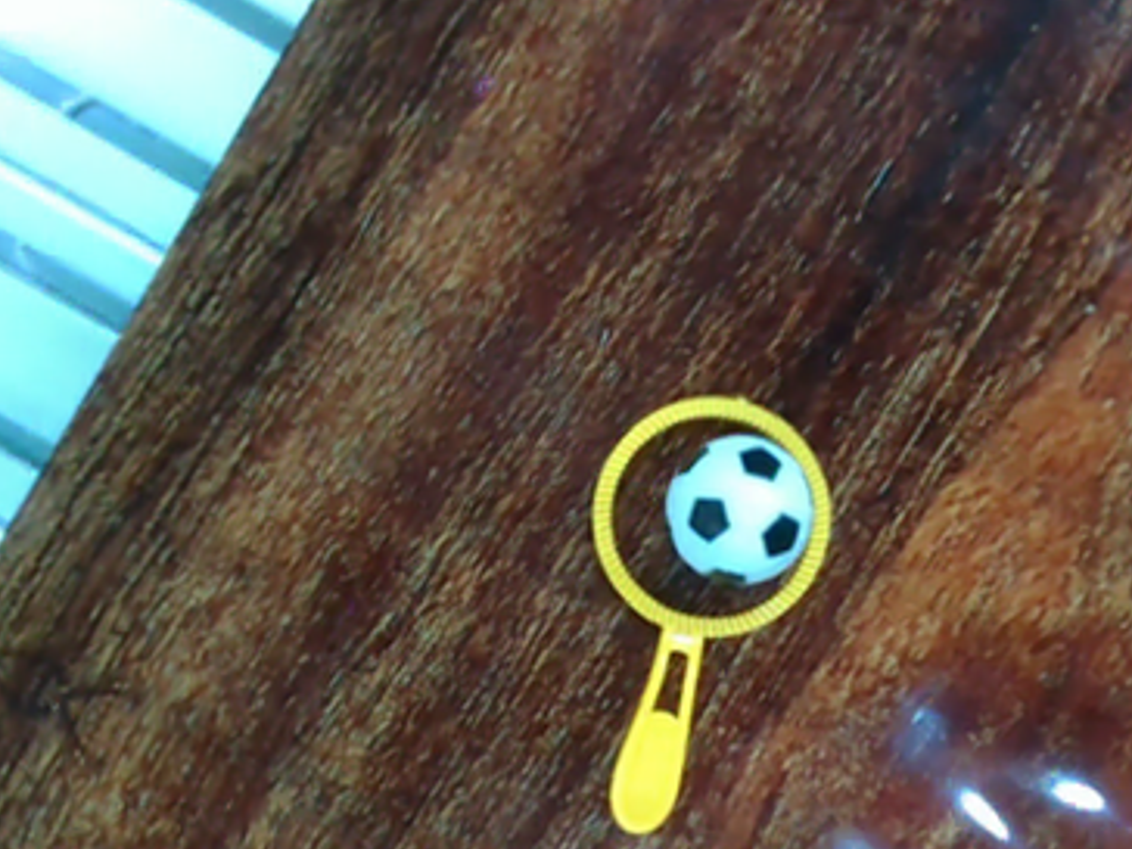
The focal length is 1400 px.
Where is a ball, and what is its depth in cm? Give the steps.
Pixel: (741, 499)
Endpoints: (740, 436), (740, 583)
Apparent size = 583 - 436 = 147 px
Real size ≈ 3.4 cm
Distance = focal length × real size / apparent size = 1400 × 3.4 / 147 = 32.4 cm
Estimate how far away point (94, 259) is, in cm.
35.4
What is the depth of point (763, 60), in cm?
35.5
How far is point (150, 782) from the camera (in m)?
0.357
